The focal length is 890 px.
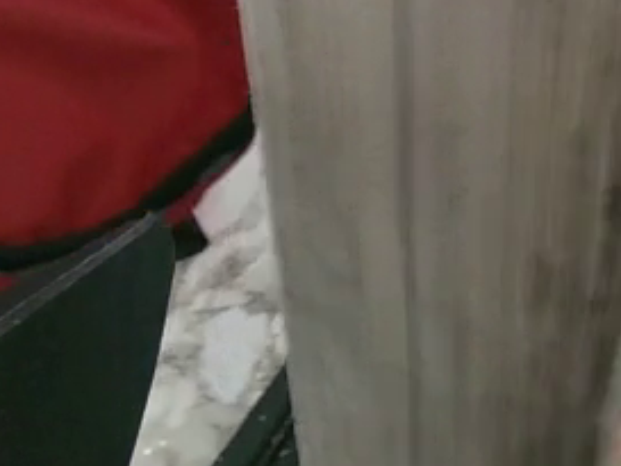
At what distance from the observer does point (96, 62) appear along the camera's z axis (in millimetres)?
453

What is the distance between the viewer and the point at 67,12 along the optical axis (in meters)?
0.448

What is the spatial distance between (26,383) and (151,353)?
39mm

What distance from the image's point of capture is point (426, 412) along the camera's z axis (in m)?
0.150

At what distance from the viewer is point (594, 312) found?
11.8cm

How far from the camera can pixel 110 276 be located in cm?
13.1

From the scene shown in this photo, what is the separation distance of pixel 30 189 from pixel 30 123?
32 mm

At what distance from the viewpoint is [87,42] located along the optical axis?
17.73 inches

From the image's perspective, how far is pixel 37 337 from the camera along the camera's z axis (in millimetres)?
112

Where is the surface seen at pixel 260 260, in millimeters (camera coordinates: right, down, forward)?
(-29, 16, 564)

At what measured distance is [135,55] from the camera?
0.462 m

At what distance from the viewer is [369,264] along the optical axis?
0.135 m

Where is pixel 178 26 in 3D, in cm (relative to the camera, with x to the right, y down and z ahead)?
(-6.8, -10.8, 47.2)

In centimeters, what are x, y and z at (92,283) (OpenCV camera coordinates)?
(-2.8, 0.6, 12.6)

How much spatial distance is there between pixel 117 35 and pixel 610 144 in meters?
0.390
